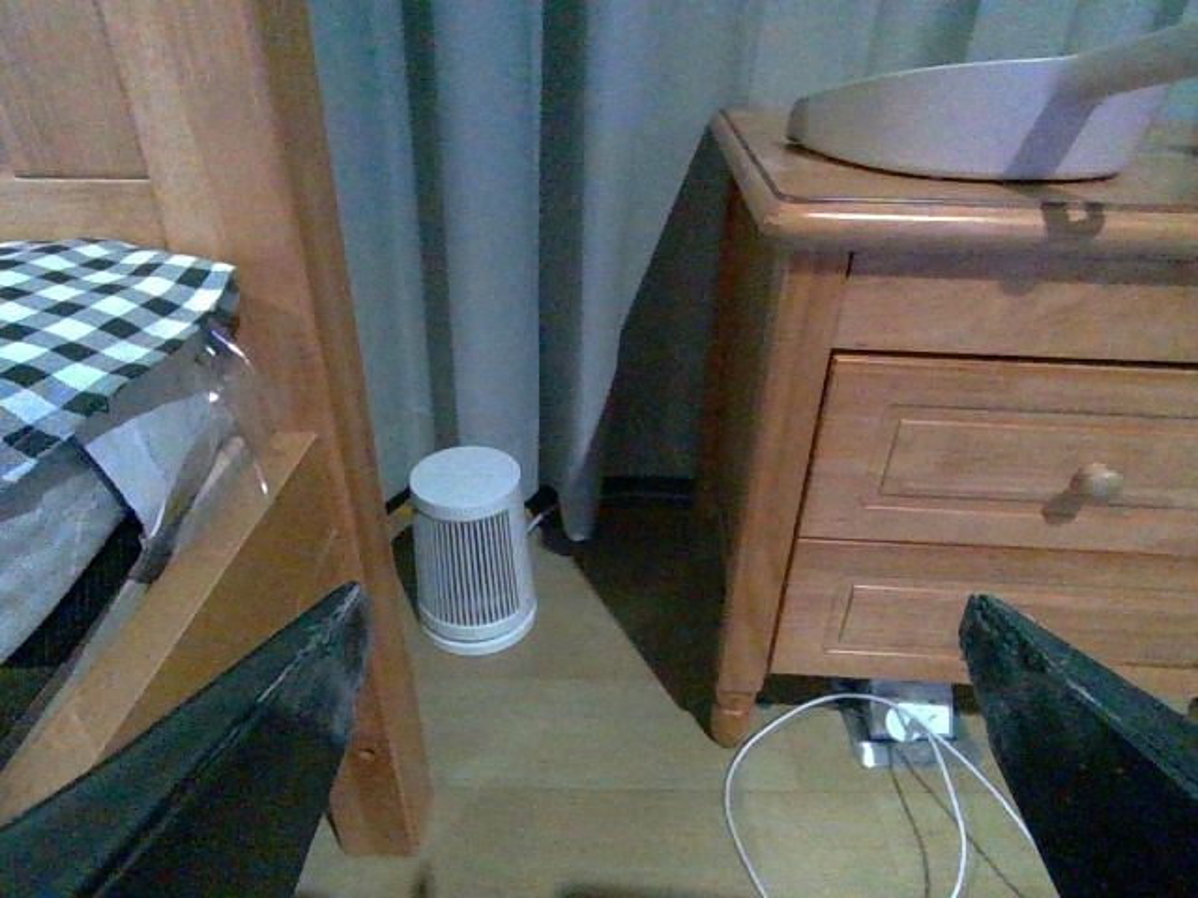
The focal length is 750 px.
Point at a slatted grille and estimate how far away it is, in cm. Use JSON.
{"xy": [470, 550], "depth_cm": 77.1}
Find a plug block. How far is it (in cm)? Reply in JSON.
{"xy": [905, 726], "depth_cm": 72.5}
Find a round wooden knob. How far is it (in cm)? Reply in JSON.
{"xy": [1095, 483], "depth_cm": 49.9}
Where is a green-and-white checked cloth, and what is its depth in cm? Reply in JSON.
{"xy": [94, 318], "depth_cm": 29.1}
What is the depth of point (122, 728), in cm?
23.9
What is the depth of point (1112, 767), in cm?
7.5
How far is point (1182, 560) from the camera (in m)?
0.542
